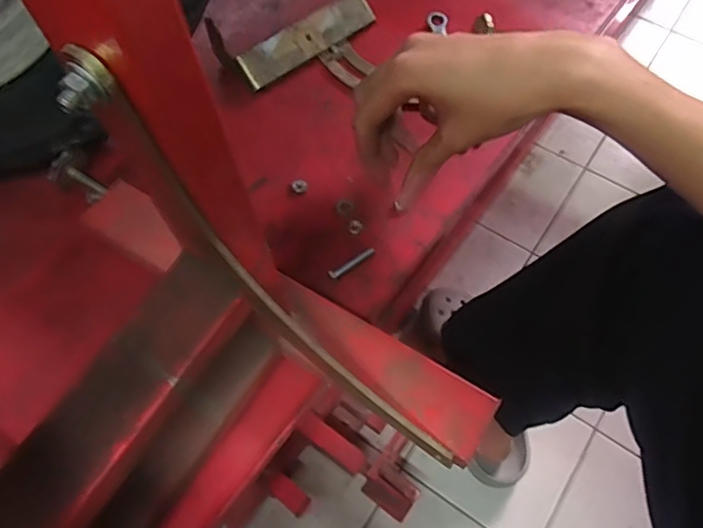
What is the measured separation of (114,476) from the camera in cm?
22.9

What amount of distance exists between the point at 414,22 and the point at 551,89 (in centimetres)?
23.0

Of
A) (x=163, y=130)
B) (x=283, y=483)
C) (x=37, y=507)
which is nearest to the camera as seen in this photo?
(x=163, y=130)

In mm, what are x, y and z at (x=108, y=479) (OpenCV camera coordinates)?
(-98, 86, 227)

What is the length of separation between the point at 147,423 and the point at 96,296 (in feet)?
0.61

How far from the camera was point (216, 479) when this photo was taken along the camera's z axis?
33.8 centimetres

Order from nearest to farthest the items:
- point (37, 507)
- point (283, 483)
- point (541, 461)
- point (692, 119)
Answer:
point (37, 507)
point (692, 119)
point (283, 483)
point (541, 461)

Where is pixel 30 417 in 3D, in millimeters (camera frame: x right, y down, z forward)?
(-201, 96, 355)

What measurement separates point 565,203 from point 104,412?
86.9cm

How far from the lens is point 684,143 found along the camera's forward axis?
0.949ft

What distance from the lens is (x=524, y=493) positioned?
0.76 m

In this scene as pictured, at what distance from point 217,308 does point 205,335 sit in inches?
0.52

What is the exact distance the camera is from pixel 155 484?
0.30m

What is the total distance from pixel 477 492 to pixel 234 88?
0.61 m

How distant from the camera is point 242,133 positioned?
44.5 cm

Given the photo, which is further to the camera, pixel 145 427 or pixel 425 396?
pixel 425 396

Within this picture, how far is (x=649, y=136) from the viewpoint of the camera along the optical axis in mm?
294

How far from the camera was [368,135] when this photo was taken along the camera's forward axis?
359 mm

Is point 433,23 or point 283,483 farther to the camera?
point 283,483

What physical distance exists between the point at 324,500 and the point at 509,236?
510 mm

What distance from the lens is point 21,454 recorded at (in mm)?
232

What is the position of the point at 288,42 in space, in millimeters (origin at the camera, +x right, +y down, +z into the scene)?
(-51, -180, 461)

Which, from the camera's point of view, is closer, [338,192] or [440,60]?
[440,60]
